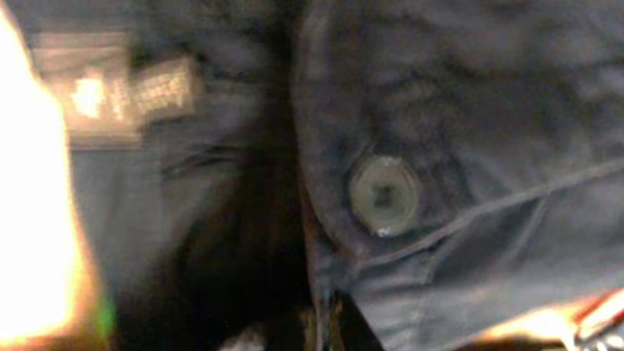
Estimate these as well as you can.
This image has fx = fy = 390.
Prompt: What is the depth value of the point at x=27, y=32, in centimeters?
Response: 12.2 centimeters

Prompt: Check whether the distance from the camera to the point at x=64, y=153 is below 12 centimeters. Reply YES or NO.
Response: NO

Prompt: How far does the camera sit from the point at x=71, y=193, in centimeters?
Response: 16.9 centimeters

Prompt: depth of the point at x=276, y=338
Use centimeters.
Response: 7.1 centimeters

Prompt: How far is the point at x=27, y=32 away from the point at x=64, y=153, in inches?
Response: 2.0 inches

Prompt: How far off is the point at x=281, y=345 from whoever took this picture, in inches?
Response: 2.7 inches

